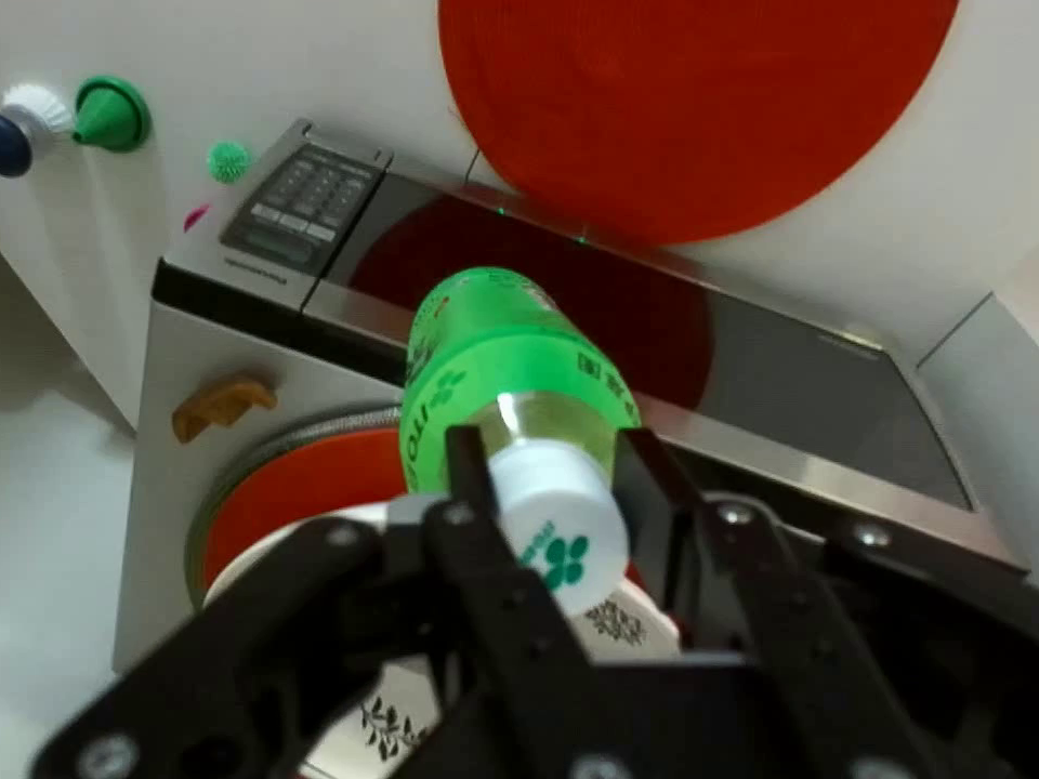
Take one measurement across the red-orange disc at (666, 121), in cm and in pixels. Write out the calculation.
True size ≈ 33.5 cm
Opposite edges: (464, 121), (894, 121)
Size in pixels = 894 - 464 = 430 px
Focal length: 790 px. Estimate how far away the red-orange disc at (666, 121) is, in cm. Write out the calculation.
Distance from the camera = focal length × true size / size in pixels = 790 × 33.5 / 430 = 61.5 cm
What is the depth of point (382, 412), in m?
0.48
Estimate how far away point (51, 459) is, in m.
0.90
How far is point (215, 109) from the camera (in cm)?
70.5
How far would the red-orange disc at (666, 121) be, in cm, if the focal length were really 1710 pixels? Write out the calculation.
Distance from the camera = focal length × true size / size in pixels = 1710 × 33.5 / 430 = 133.2 cm
